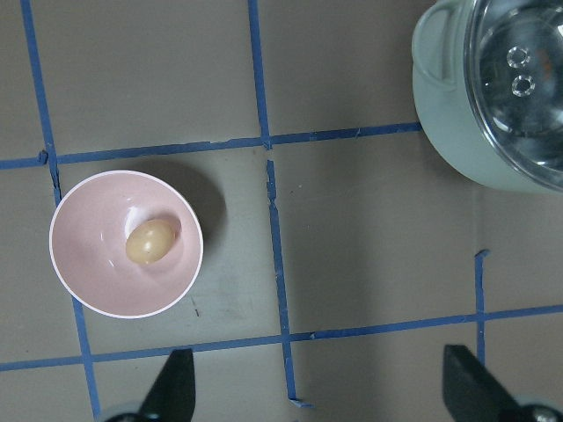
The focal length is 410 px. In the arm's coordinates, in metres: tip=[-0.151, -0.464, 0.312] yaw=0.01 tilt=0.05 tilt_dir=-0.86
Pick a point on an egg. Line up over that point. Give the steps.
Egg: at (149, 242)
Where the gripper would land: (286, 223)
Error right in the image ≈ -0.144 m
Error up in the image ≈ -0.011 m
Image right, in the arm's axes = (cos(yaw), sin(yaw)) = (cos(0.01), sin(0.01)) = (1.000, 0.010)
Image up, in the arm's axes = (-sin(yaw), cos(yaw)) = (-0.010, 1.000)
Move = error right · image right + error up · image up = -0.144 · (1.000, 0.010) + (-0.011) · (-0.010, 1.000) = (-0.144, -0.012) m
New position = tip + move = (-0.151, -0.464) + (-0.144, -0.012) = (-0.295, -0.476) m
Length of the move = √((-0.144)² + (-0.012)²) = 0.144 m
Lined up before moving (within 0.02 m)? 0.144 ≥ 0.02, so no
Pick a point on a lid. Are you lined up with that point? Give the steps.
Lid: at (515, 35)
Where the gripper would land: (286, 223)
Error right in the image ≈ 0.231 m
Error up in the image ≈ 0.195 m
Image right, in the arm's axes = (cos(yaw), sin(yaw)) = (cos(0.01), sin(0.01)) = (1.000, 0.010)
Image up, in the arm's axes = (-sin(yaw), cos(yaw)) = (-0.010, 1.000)
Move = error right · image right + error up · image up = 0.231 · (1.000, 0.010) + 0.195 · (-0.010, 1.000) = (0.229, 0.197) m
New position = tip + move = (-0.151, -0.464) + (0.229, 0.197) = (0.078, -0.267) m
Length of the move = √(0.229² + 0.197²) = 0.302 m
Lined up (within 0.02 m)? 0.302 ≥ 0.02, so no
